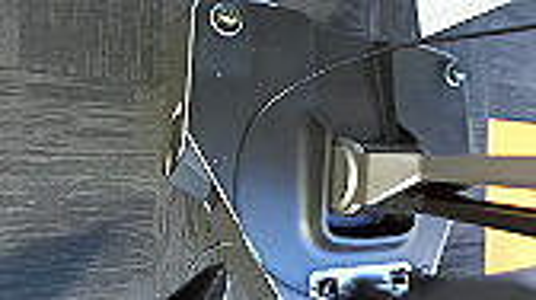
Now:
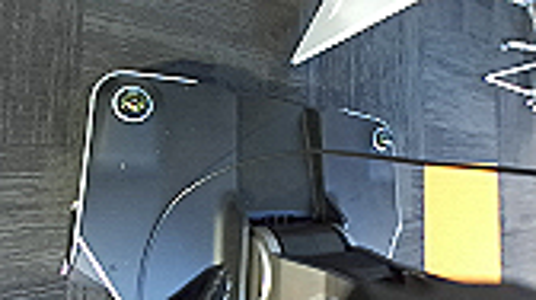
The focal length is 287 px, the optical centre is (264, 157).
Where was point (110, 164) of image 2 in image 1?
[208, 72]
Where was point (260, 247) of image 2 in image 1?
[345, 150]
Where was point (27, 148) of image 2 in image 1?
[121, 83]
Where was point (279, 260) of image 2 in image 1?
[367, 155]
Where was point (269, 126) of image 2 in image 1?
[341, 56]
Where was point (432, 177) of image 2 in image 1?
[497, 134]
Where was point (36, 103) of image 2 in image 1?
[128, 43]
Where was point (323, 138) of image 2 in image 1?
[395, 70]
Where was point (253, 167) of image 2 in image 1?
[328, 92]
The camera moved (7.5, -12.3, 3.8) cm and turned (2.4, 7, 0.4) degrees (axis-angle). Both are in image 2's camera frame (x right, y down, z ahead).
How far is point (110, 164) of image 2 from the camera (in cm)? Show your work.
Match in image 1: (208, 72)
Lens distortion: small
Corrected for the turn = (208, 72) rotated by (-2.4, -7, -0.4) degrees = (171, 83)
Disparity in y = 83 - 164 = -81 px
Pixels from centre = 83 - 157 = -74 px
Depth = (focal length · move down - pixels from centre · move ahead) / disparity = (287 · (-12.3) - (-74) · 3.8) / (-81) = (-3530.1 - (-281.2)) / (-81) = -3248.9 / (-81) = 40.1 cm
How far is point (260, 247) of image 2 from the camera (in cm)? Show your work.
Match in image 1: (345, 150)
Lens distortion: small
Corrected for the turn = (345, 150) rotated by (-2.4, -7, -0.4) degrees = (308, 162)
Disparity in y = 162 - 247 = -85 px
Pixels from centre = 162 - 157 = 5 px
Depth = (focal length · move down - pixels from centre · move ahead) / disparity = (287 · (-12.3) - 5 · 3.8) / (-85) = (-3530.1 - 19) / (-85) = -3549.1 / (-85) = 41.8 cm
